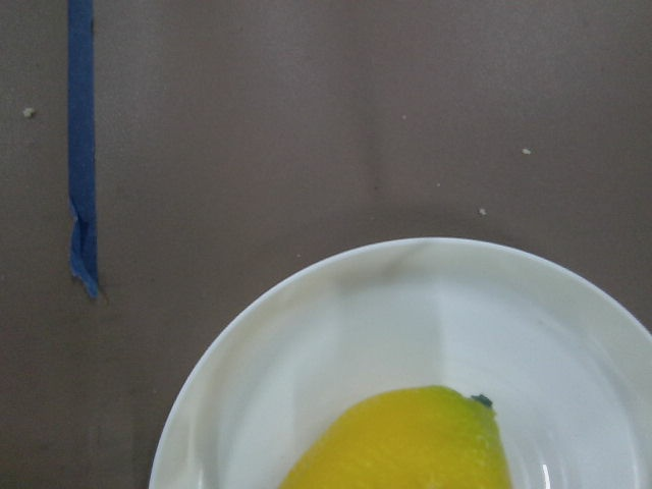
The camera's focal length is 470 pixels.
(1) Give the depth of the spot at pixel (65, 349) relative to the camera. Answer in cm.
Solution: ~17.3cm
(2) Estimate the camera's range to the spot at pixel (56, 413). Answer in cm.
Solution: ~17.3cm
(3) What distance is the spot at pixel (471, 305) from the camera at (cm)?
Solution: ~16.9cm
(4) How much distance lies between the spot at pixel (65, 349) and the spot at pixel (226, 178), point to point (cm)?
Solution: ~8.6cm
(5) depth from camera for the spot at pixel (439, 363)
Answer in cm.
Solution: ~17.0cm
(6) For this image, determine the depth of the spot at pixel (47, 413). Answer in cm.
Solution: ~17.3cm
(7) What depth would a depth sensor at the camera report for the spot at pixel (33, 324) (cm)?
Solution: ~17.3cm
(8) What depth does the camera see the spot at pixel (226, 178) at (cm)?
Solution: ~17.5cm
